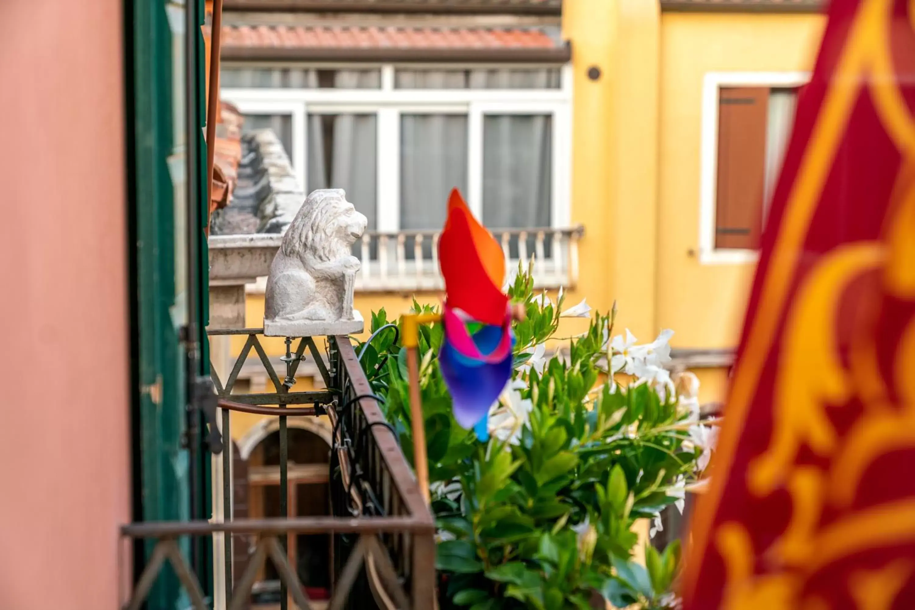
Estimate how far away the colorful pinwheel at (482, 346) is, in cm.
178.8
